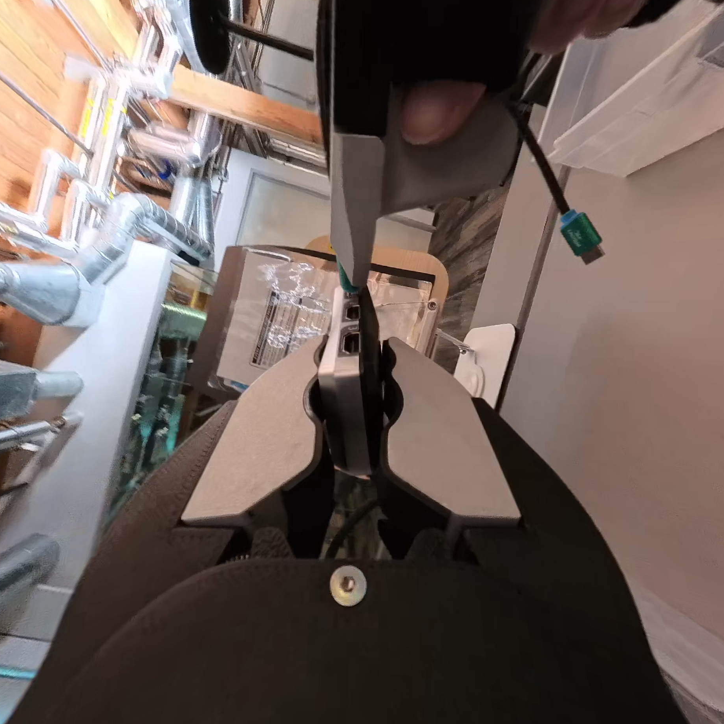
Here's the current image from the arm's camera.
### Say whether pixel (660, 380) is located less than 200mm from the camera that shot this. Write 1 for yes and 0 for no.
0

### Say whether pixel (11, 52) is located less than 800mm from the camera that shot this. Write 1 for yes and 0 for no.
0

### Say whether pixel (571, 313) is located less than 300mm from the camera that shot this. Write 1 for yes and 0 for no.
0

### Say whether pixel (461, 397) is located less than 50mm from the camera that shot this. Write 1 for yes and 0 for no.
0

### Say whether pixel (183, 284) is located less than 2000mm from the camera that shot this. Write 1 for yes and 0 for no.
0

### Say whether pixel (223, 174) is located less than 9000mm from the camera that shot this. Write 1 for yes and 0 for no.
1

